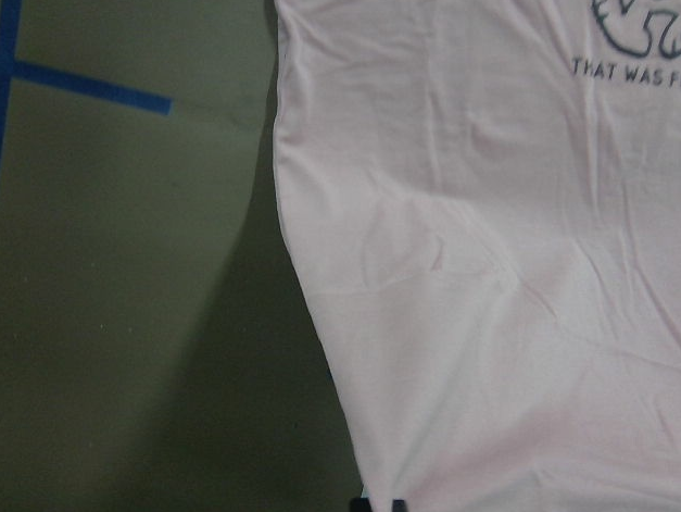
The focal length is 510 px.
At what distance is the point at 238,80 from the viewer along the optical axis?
30.8 cm

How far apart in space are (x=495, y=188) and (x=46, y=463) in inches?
13.82

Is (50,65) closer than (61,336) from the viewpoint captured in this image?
Yes

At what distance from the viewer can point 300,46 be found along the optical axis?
0.31 metres

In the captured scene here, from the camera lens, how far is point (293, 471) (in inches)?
14.28

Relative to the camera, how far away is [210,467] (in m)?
0.35

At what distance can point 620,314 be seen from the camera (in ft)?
1.17

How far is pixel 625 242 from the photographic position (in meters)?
0.36

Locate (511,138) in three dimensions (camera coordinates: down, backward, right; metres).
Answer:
(-0.078, -0.337, 0.114)

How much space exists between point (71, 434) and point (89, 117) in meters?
0.20

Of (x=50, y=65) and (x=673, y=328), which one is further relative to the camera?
(x=673, y=328)

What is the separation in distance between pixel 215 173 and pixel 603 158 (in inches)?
10.34

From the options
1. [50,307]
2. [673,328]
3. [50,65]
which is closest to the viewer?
[50,65]

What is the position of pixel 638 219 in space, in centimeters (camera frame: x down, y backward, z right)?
(-2.7, -36.1, 21.4)

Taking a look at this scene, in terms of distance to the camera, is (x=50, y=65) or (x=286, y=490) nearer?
(x=50, y=65)

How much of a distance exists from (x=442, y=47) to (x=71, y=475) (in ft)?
1.22

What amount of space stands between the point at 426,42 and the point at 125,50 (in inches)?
7.12

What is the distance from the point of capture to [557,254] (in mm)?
349

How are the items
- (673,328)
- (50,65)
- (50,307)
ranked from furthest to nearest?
(673,328)
(50,307)
(50,65)

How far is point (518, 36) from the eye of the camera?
0.33 metres

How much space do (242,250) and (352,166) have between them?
0.292ft

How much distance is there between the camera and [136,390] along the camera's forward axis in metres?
0.33

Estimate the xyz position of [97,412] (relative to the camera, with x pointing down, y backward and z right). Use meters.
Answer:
(0.103, -0.332, -0.160)
